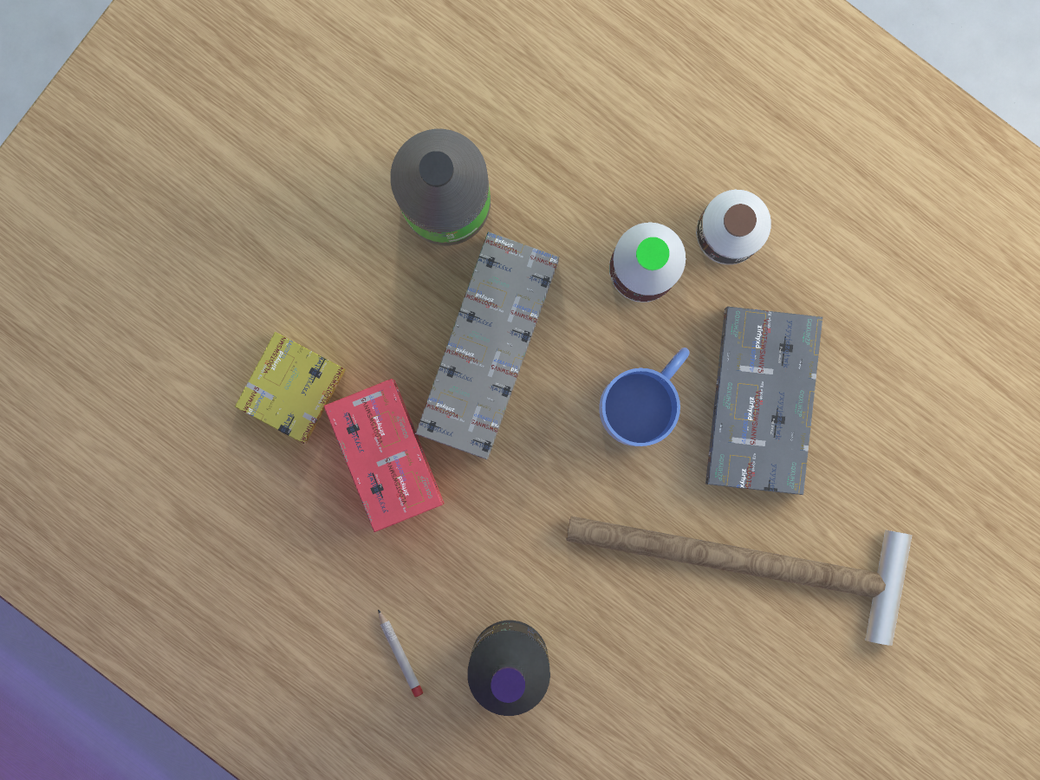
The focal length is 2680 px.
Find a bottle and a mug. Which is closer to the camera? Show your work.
Bottle: pixel (509, 668), depth ≈ 233.8 cm
Mug: pixel (642, 404), depth ≈ 264.0 cm
Compare the depths: 233.8 < 264.0
Closer to the camera: bottle
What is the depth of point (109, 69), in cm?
265.2
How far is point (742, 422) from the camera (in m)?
2.605
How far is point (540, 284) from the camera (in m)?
2.572
